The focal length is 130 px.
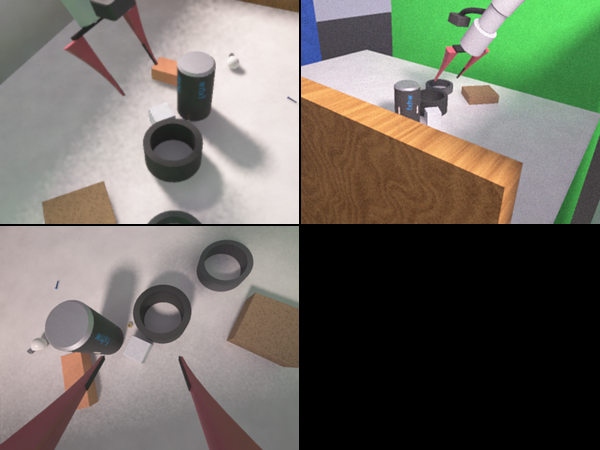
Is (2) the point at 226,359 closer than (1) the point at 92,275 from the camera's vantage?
Yes

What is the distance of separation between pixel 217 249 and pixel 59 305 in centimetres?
30.2

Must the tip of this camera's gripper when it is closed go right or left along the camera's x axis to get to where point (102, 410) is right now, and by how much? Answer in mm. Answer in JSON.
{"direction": "left", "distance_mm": 83}

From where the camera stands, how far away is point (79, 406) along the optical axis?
23.4 cm

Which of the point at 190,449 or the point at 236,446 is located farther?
the point at 190,449

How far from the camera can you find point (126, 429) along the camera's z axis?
0.25 metres

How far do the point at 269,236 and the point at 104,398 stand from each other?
0.47 metres

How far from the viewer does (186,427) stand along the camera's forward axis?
0.23 m

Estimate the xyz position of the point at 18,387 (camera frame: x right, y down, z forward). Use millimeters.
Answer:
(-289, 108, 290)

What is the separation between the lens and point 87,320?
0.16 m

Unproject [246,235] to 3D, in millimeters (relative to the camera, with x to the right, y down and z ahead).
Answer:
(204, -215, 277)

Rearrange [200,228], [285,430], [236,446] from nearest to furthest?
[236,446] < [285,430] < [200,228]

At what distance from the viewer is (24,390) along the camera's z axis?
0.29 meters

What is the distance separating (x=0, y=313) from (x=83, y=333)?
0.35 meters

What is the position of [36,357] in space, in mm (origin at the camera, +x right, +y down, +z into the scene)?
(-253, 42, 297)

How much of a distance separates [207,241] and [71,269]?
322 millimetres

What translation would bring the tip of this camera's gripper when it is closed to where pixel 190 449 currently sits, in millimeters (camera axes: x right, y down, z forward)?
(77, 172, 91)

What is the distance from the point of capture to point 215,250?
26.9 centimetres

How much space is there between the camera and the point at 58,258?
1.096 ft

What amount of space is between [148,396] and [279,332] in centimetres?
24.6

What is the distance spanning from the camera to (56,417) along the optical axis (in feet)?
0.23

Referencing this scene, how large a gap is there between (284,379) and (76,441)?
0.39 m

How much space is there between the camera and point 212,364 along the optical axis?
0.24 m

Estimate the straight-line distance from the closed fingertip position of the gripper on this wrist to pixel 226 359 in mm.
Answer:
184

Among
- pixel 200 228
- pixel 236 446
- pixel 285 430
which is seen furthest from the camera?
pixel 200 228

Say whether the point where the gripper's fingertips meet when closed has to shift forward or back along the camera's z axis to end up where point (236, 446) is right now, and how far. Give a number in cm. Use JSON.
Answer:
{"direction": "back", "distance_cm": 7.8}

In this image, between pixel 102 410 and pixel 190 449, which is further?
pixel 102 410
